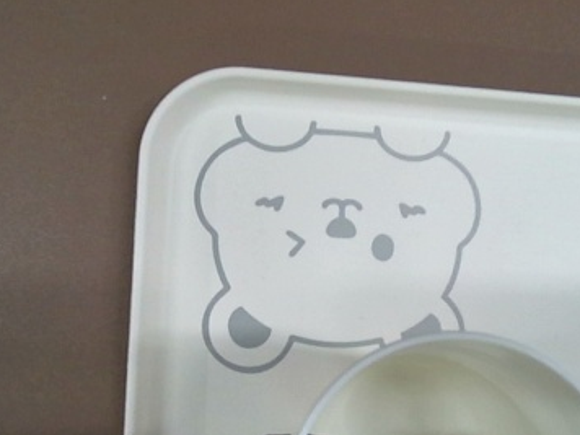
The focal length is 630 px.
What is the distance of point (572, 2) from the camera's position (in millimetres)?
245

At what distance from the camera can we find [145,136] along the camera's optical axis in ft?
0.711

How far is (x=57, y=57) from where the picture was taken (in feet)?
0.754

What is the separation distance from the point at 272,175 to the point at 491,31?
0.101 metres

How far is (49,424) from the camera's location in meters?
0.215

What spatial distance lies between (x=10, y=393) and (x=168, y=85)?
0.391 ft

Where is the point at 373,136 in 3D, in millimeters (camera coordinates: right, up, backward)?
(31, 29, -230)

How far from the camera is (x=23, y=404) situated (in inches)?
8.49

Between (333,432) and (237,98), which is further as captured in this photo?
(237,98)

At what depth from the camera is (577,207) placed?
233 millimetres

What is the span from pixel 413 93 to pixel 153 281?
0.113 meters

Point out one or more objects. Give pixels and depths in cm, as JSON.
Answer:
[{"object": "bear drawing", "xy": [338, 245], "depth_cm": 22.5}]

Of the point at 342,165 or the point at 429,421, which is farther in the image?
the point at 342,165

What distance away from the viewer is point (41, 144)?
22.6 cm

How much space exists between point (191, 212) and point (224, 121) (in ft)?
0.112

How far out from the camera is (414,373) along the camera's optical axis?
0.205 meters

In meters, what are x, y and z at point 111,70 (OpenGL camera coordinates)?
(-0.062, 0.051, -0.231)
